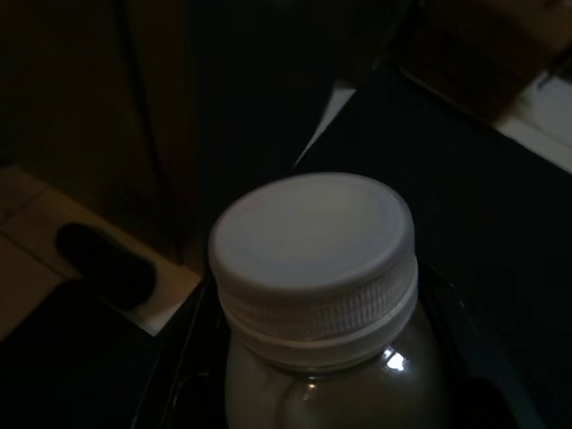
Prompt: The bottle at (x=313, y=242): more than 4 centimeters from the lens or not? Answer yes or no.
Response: Yes.

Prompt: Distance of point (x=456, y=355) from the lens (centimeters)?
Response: 6.4 centimeters.

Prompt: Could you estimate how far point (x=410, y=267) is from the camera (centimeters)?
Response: 6.3 centimeters.

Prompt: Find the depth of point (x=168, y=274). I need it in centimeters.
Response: 68.1 centimeters.

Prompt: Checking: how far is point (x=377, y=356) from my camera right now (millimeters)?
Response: 67 millimeters.

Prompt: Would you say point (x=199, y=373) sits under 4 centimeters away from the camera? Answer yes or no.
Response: No.

